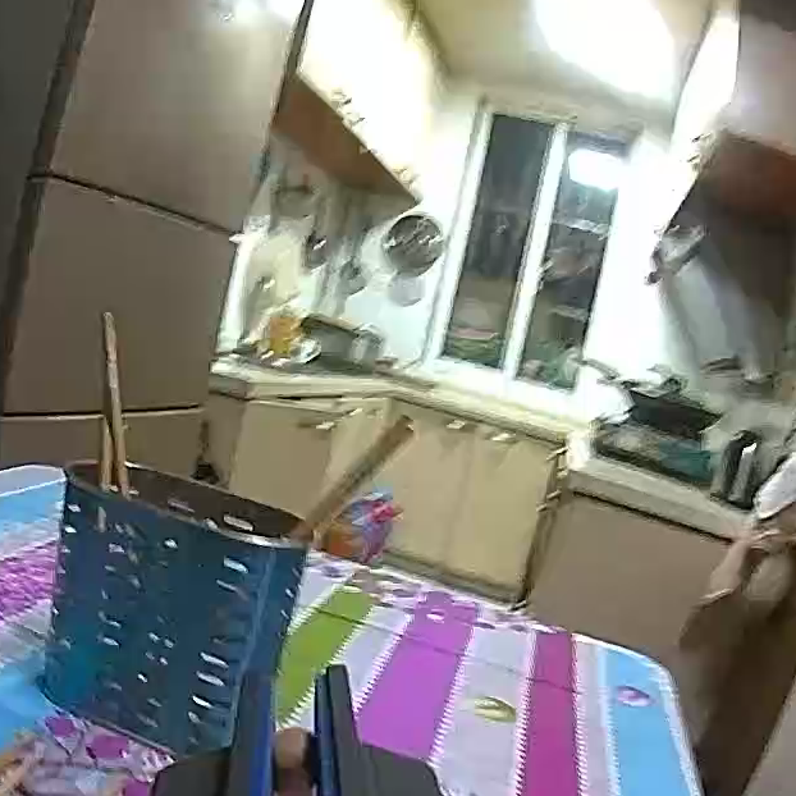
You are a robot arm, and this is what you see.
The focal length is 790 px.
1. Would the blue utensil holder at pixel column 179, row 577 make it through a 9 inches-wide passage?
Yes.
